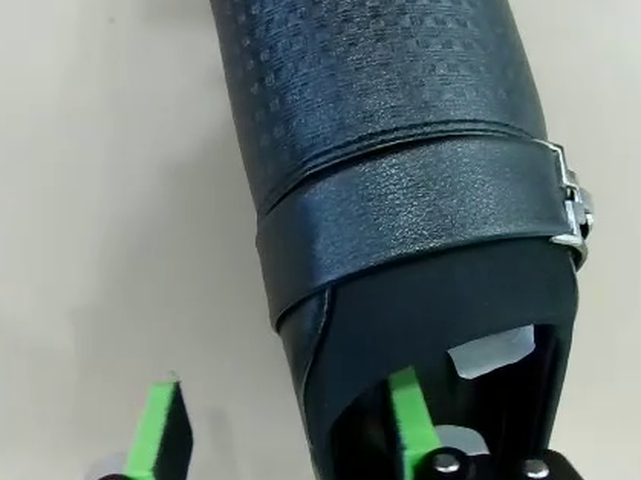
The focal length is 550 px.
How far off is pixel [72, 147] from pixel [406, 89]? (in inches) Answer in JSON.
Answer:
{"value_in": 4.5}
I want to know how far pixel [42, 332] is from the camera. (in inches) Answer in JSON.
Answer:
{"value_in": 7.4}
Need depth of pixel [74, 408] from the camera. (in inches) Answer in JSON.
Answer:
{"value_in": 7.9}
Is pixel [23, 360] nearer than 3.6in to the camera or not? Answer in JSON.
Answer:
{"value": false}
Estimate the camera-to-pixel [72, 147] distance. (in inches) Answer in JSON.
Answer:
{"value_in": 6.6}
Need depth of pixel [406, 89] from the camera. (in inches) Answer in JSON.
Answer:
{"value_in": 4.3}
